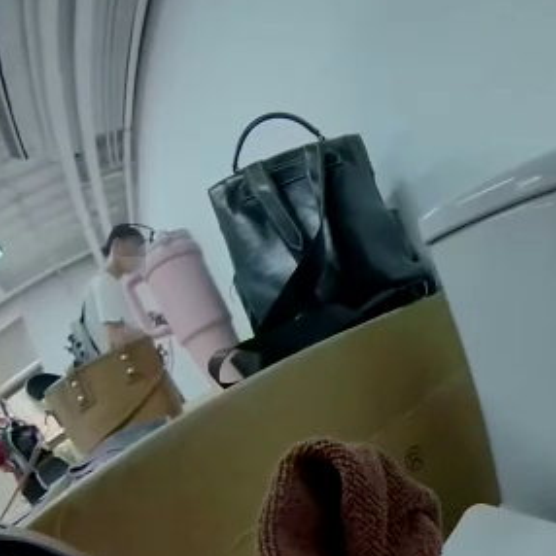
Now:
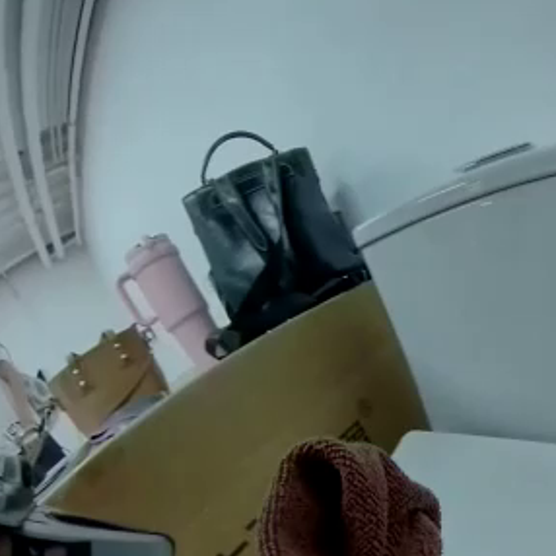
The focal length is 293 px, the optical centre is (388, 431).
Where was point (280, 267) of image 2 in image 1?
[319, 272]
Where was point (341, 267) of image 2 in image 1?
[396, 276]
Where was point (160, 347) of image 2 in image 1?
[175, 362]
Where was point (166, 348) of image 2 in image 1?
[180, 365]
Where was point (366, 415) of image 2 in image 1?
[415, 468]
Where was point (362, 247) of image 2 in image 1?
[429, 245]
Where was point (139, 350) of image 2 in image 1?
[149, 365]
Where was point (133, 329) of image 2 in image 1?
[146, 340]
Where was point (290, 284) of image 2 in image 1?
[329, 294]
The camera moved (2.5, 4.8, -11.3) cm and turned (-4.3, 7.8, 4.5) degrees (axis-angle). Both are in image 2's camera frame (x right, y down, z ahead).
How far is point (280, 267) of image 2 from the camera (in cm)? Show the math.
Same point in image 1: (319, 272)
Lens distortion: too large to triangulate
Depth ≈ 40.4 cm
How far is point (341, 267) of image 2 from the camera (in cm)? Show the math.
Same point in image 1: (396, 276)
Lens distortion: too large to triangulate
Depth ≈ 45.2 cm
